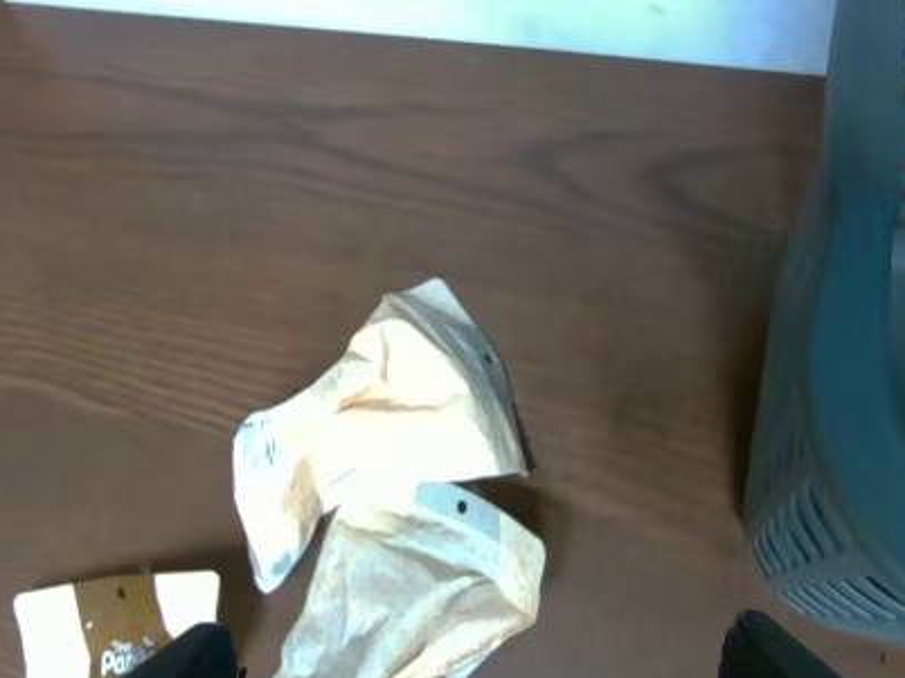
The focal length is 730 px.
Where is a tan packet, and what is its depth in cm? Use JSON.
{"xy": [406, 417], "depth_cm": 41.7}
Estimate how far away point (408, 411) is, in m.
0.420
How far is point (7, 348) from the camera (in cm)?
53.3
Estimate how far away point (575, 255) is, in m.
0.496
